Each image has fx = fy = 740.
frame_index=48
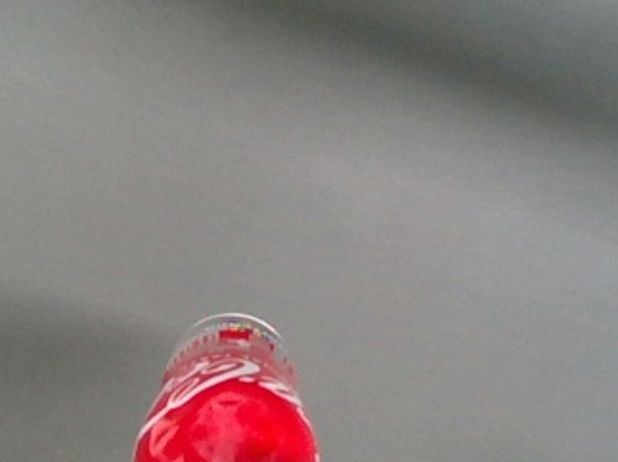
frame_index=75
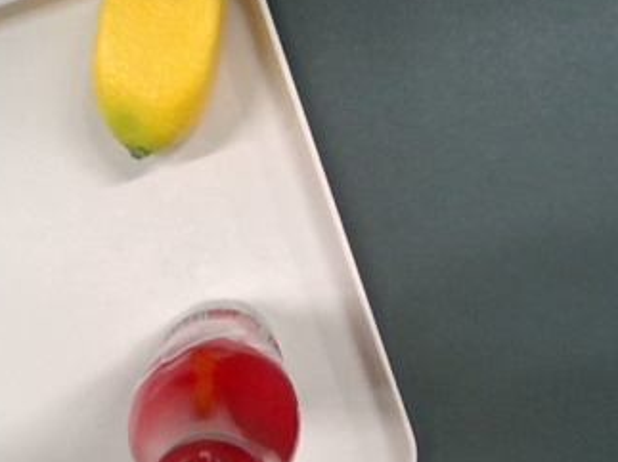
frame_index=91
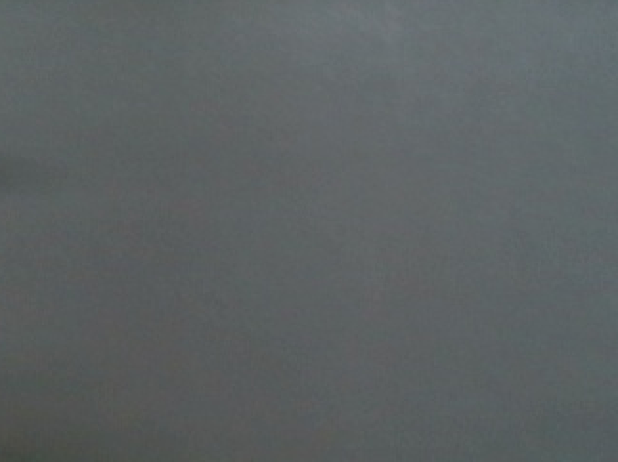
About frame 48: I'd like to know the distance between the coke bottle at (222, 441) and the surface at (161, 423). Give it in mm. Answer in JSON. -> {"value_mm": 20}
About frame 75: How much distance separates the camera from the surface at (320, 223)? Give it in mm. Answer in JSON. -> {"value_mm": 323}
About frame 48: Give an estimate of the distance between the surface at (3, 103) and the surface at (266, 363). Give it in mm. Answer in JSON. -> {"value_mm": 471}
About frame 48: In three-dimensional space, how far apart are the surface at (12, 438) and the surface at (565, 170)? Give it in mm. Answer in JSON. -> {"value_mm": 508}
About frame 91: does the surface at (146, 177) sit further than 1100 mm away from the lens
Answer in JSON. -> {"value": false}
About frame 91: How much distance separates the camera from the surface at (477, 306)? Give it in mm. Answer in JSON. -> {"value_mm": 671}
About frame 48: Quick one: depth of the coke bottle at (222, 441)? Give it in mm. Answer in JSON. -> {"value_mm": 161}
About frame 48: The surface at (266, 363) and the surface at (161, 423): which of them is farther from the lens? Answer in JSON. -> {"value": "surface at (266, 363)"}
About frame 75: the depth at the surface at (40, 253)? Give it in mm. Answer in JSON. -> {"value_mm": 308}
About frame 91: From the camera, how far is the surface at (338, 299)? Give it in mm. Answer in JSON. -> {"value_mm": 647}
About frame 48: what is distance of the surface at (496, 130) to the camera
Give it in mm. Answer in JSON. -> {"value_mm": 611}
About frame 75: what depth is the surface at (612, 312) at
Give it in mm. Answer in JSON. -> {"value_mm": 339}
